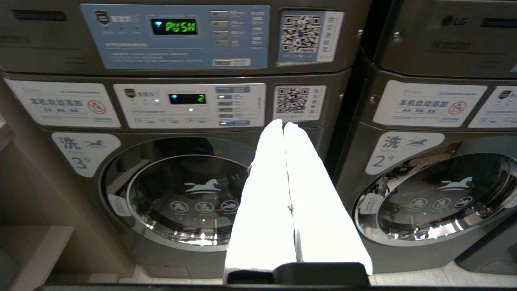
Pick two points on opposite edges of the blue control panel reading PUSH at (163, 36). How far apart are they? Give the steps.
Actual size: about 27.9 cm
Endpoints: (92, 36), (268, 38)
Size in the image = sqrt((268 - 92)^2 + (38 - 36)^2) = 176 px
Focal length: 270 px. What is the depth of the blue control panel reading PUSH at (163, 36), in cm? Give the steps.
Distance = focal length * actual size / size in the image = 270 * 27.9 / 176 = 42.8 cm
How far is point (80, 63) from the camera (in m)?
0.447
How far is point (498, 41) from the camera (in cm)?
45.0
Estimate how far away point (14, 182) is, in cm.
70.3
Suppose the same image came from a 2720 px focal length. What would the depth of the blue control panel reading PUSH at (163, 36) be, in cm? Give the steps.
Distance = focal length * actual size / size in the image = 2720 * 27.9 / 176 = 431.2 cm
